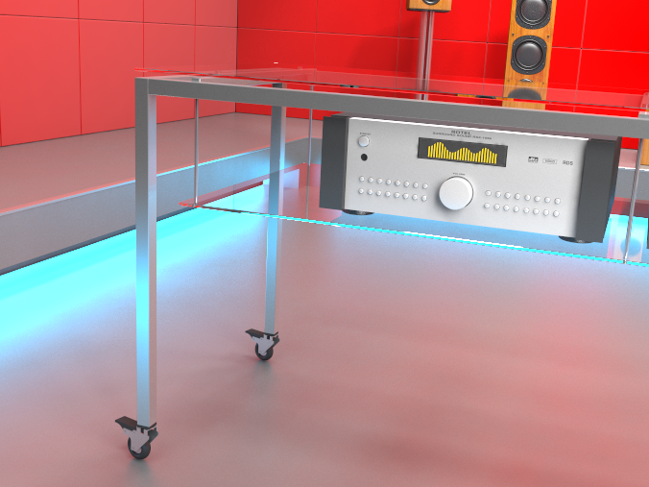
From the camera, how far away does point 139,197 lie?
55.5 inches

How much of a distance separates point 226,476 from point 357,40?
370cm

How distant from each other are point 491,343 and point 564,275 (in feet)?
2.62

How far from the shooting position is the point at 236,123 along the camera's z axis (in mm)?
4630

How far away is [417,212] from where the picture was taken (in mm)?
1289

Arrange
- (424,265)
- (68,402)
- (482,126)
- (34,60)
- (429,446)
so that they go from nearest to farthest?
(482,126) < (429,446) < (68,402) < (424,265) < (34,60)

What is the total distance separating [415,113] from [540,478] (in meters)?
0.73

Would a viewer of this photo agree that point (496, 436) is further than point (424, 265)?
No

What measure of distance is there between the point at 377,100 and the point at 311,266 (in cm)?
164

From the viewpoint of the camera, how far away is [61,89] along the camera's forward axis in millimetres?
3682

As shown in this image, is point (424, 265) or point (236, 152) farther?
point (236, 152)

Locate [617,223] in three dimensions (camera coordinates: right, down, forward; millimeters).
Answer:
(491, -34, 1403)

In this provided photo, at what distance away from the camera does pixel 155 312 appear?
1.47 m

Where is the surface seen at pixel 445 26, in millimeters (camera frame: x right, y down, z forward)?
(666, -1188, 4636)

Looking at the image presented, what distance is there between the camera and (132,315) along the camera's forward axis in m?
2.29

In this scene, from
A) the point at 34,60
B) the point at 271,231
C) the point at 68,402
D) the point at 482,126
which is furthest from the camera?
the point at 34,60

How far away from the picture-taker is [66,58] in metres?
3.68

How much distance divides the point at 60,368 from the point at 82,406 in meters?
0.22

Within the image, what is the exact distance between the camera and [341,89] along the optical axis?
493 cm

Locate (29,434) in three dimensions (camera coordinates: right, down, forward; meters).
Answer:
(-0.55, 0.36, 1.62)

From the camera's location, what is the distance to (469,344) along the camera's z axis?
7.17 feet

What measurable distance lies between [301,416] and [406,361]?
0.40 m

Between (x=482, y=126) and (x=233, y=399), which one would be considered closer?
(x=482, y=126)
